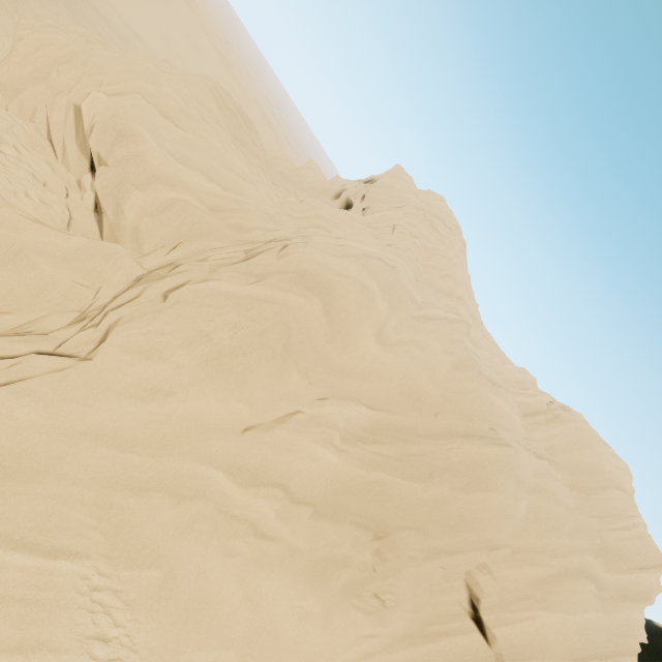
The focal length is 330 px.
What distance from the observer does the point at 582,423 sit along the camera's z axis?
1540 cm

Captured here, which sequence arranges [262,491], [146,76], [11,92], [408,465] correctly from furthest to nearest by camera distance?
1. [11,92]
2. [146,76]
3. [408,465]
4. [262,491]

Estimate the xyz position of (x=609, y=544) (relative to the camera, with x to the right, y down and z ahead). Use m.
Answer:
(10.96, 8.40, 13.02)

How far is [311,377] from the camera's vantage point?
9.48 metres

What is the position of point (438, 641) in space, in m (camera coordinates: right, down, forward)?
(3.62, 10.51, 11.19)

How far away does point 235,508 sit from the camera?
7402 millimetres

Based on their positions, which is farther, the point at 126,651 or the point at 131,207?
the point at 131,207

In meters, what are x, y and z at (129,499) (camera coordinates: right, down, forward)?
(-3.93, 3.28, 6.46)

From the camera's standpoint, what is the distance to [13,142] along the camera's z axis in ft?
38.1

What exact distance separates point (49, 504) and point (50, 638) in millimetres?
1932

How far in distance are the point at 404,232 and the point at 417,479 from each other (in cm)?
1227

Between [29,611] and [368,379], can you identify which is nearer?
[29,611]

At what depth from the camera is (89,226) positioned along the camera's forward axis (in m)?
12.9

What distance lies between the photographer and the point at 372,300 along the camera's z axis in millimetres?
9086

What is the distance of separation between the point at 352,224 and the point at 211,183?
7609 mm

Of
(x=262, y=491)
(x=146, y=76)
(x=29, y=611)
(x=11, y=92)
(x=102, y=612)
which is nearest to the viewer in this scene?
(x=29, y=611)

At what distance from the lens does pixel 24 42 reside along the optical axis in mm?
14688

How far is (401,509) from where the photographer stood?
9984mm

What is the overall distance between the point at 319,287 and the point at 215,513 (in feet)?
18.3

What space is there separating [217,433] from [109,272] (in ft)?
20.9

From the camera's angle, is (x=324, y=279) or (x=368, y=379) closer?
(x=324, y=279)

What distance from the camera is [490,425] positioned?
38.7 feet

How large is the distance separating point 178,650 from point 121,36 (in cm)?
8950
